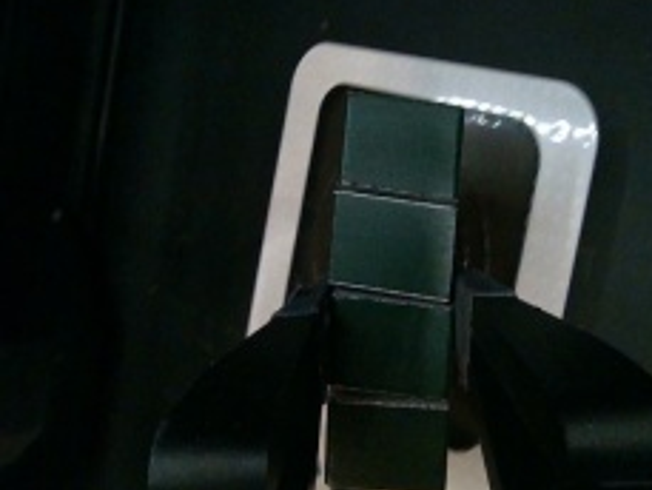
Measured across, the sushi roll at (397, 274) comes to 3.5 centimetres.
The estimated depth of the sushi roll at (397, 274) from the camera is 13.0 centimetres.
